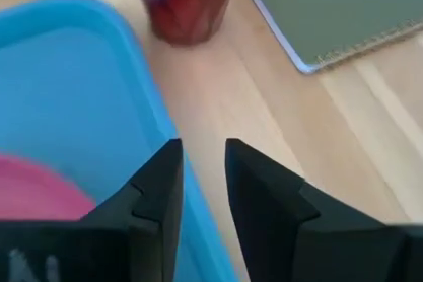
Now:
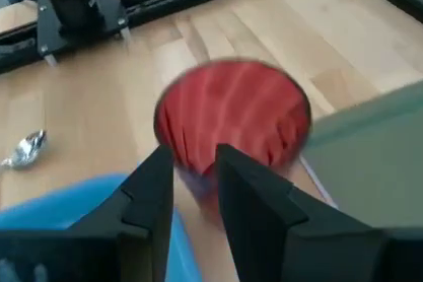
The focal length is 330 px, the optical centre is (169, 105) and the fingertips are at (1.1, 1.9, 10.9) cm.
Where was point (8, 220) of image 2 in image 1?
out of view
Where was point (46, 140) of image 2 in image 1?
out of view
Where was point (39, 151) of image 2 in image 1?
out of view
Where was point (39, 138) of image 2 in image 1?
out of view
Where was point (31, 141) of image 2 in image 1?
out of view
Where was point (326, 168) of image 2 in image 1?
out of view
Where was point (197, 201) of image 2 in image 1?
[148, 11]
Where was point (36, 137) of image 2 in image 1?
out of view
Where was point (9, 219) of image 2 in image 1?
out of view
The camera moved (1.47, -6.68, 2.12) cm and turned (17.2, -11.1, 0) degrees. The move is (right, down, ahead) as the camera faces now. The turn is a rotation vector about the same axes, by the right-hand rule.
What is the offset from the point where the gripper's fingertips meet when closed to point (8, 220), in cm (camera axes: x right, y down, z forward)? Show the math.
Match in image 1: out of view, so can't triangulate
Depth by eye ≈ 28.5 cm
Right of the camera ≈ -14.0 cm
Down from the camera ≈ 10.1 cm
Offset = (right, down, depth) - fingertips = (-14.0, 10.1, 28.5) - (1.1, 1.9, 10.9) = (-15.1, 8.2, 17.6) cm
Is that point where the fingertips would close? no
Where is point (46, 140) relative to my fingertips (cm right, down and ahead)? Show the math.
Match in image 1: out of view, so can't triangulate
Depth by eye ≈ 33.4 cm
Right of the camera = (x - centre x) × depth / focal length = (46 - 169) × 33.4 / 330 = -12.4 cm
Down from the camera = (y - centre y) × depth / focal length = (140 - 105) × 33.4 / 330 = 3.5 cm
Offset = (right, down, depth) - fingertips = (-12.4, 3.5, 33.4) - (1.1, 1.9, 10.9) = (-13.5, 1.6, 22.5) cm
Is that point where the fingertips would close? no
